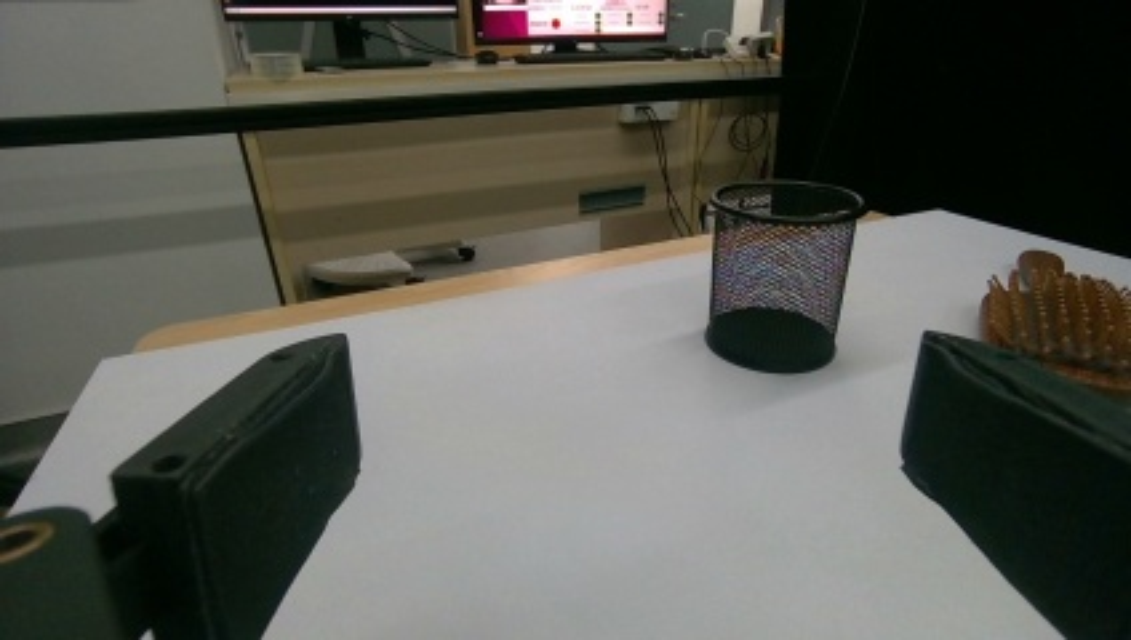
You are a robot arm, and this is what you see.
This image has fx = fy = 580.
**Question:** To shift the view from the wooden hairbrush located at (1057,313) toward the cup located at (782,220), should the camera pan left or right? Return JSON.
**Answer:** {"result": "left"}

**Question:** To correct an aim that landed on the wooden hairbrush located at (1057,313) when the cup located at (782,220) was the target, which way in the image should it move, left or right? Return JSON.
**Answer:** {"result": "left"}

